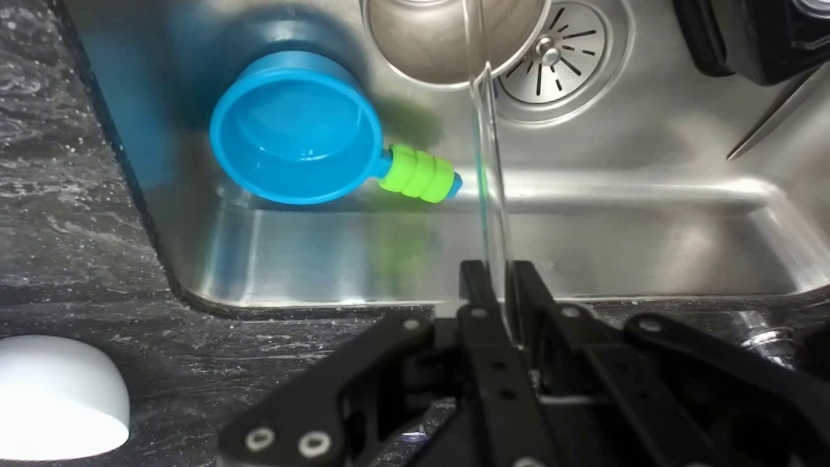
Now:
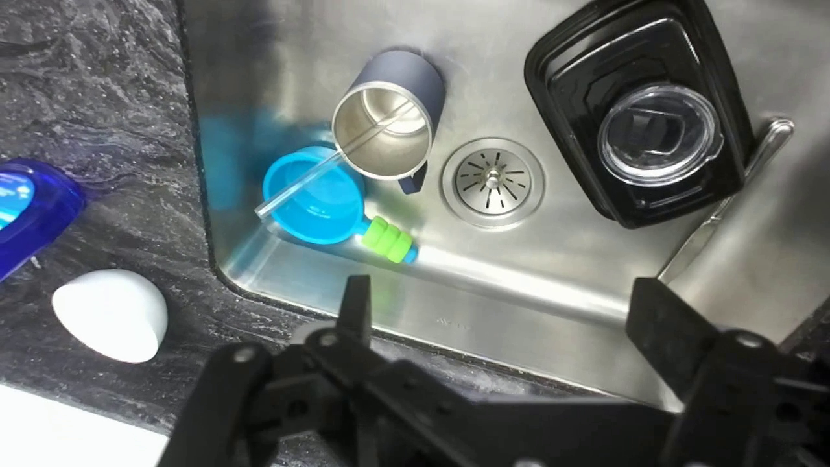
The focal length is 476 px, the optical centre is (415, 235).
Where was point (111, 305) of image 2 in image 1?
[26, 408]
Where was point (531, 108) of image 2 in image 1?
out of view
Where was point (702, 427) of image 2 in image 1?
on the gripper
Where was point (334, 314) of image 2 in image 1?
[383, 303]
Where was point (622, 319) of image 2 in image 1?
[703, 198]
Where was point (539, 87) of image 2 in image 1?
out of view
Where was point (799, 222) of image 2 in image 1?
out of view
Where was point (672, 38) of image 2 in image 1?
out of view
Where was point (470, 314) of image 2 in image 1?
[546, 245]
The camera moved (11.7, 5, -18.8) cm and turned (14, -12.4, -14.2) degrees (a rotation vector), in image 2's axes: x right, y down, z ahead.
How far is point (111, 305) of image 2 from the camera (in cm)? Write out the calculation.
Same point in image 1: (26, 408)
Lens distortion: small
With the camera's turn undone = (26, 408) rotated by (-14, 12.4, 14.2) degrees = (107, 427)
Parallax in y = 427 − 305 = 122 px
Pixels from centre = 427 − 235 = 192 px
Depth = (focal length × move down − pixels from centre × move ahead) ÷ parallax = (476 × 5 − 192 × (-18.8)) ÷ 122 = (2380 − (-3609.6)) ÷ 122 = 5989.6 ÷ 122 = 49.1 cm
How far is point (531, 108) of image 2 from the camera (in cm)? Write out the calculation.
Same point in image 1: out of view, so can't triangulate
Estimated depth ≈ 47.4 cm
